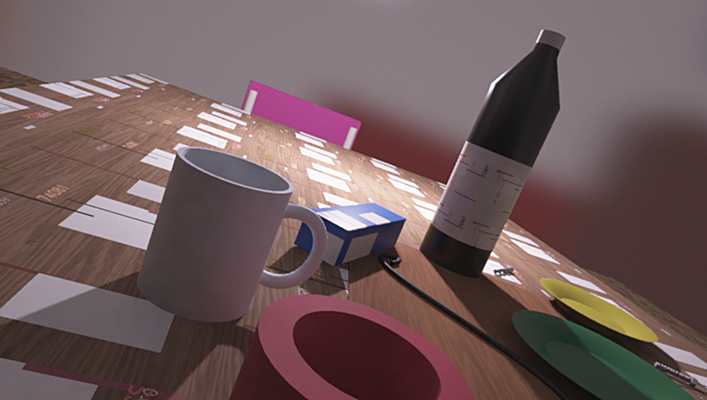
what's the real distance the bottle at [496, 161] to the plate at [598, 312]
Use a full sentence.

Measured in 3D, the distance from the bottle at [496, 161] to the plate at [598, 312] is 28.5 cm.

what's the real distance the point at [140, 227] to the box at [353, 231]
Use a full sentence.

Measured in 3D, the distance from the point at [140, 227] to the box at [353, 231] is 19.0 cm.

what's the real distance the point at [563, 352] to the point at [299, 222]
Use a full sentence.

Measured in 3D, the distance from the point at [563, 352] to the point at [299, 222] is 30.7 cm.

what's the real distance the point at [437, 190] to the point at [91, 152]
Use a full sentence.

Measured in 3D, the distance from the point at [437, 190] to the point at [91, 152] is 94.7 cm.

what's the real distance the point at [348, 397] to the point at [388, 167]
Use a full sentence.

Measured in 3D, the distance from the point at [348, 397] to the point at [388, 167] is 122.5 cm.

